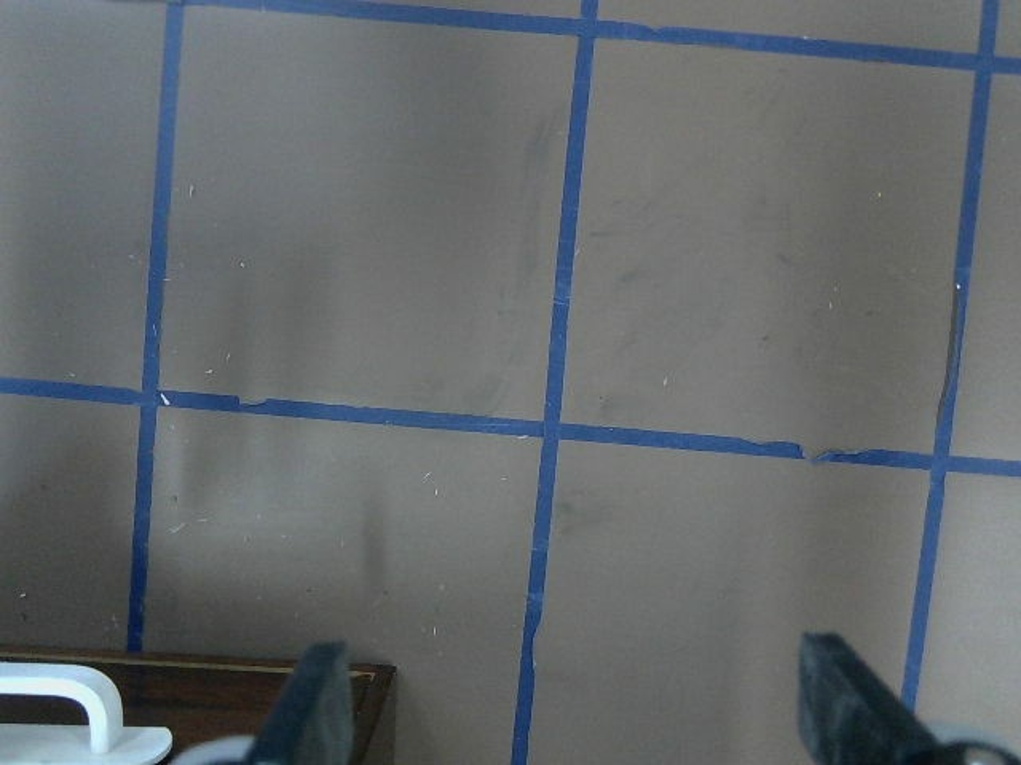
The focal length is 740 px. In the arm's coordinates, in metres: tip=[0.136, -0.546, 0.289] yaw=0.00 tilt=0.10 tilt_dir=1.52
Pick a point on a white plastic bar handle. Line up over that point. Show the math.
White plastic bar handle: at (86, 686)
Going straight down, the gripper lands at: (535, 478)
Error right in the picture ≈ -0.206 m
Error up in the picture ≈ -0.074 m
Picture right, in the arm's axes = (cos(yaw), sin(yaw)) = (cos(0.00), sin(0.00)) = (1.000, 0.000)
Picture up, in the arm's axes = (-sin(yaw), cos(yaw)) = (0.000, 1.000)
Move = error right × picture right + error up × picture up = -0.206 × (1.000, 0.000) + (-0.074) × (0.000, 1.000) = (-0.206, -0.074) m
Target = tip + move = (0.136, -0.546) + (-0.206, -0.074) = (-0.070, -0.620) m
Distance to move = √((-0.206)² + (-0.074)²) = 0.219 m
Lined up already (within 0.02 m)? 0.219 ≥ 0.02, so no
